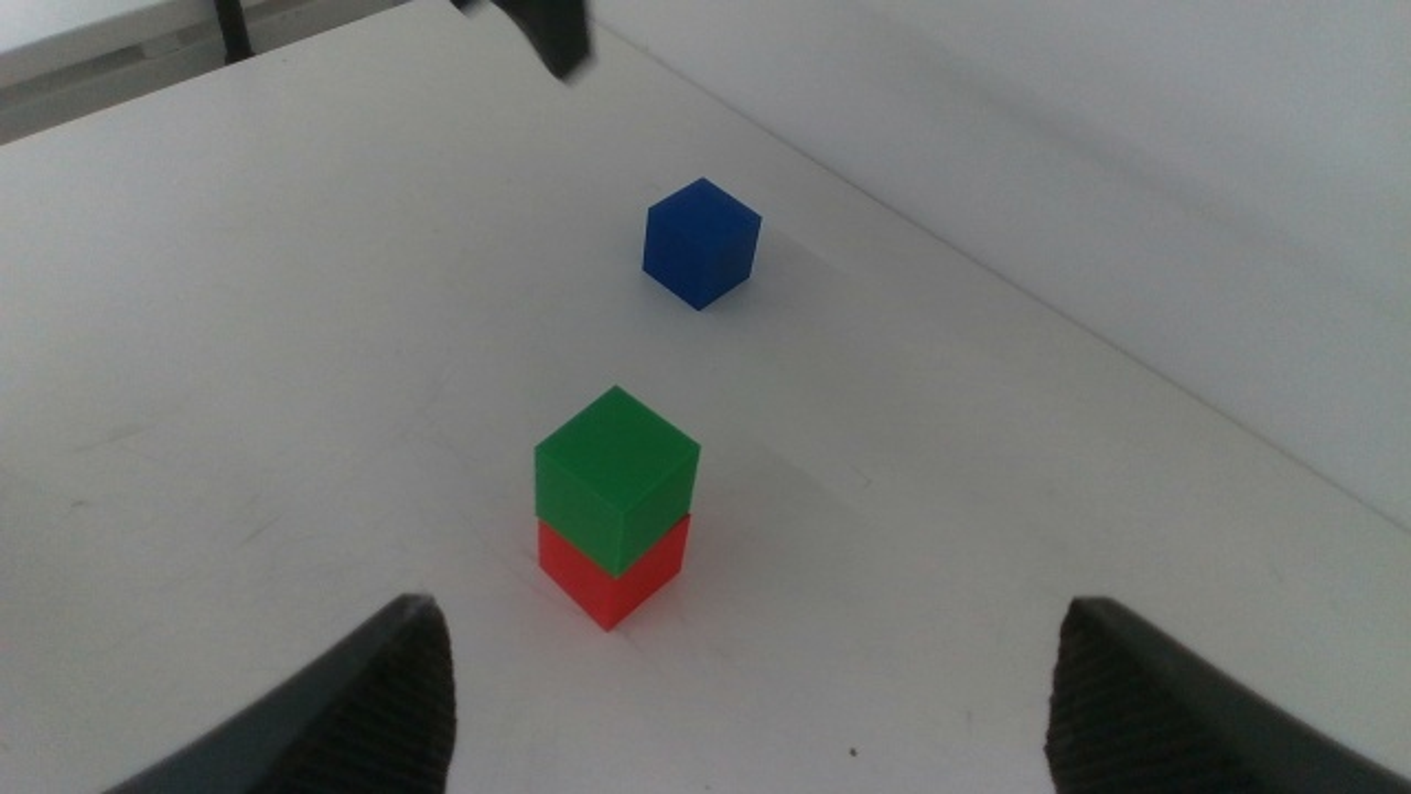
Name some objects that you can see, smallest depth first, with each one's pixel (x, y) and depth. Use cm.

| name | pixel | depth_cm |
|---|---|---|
| green cube | [616, 477] | 41.3 |
| red cube | [607, 598] | 46.3 |
| blue cube | [702, 241] | 59.1 |

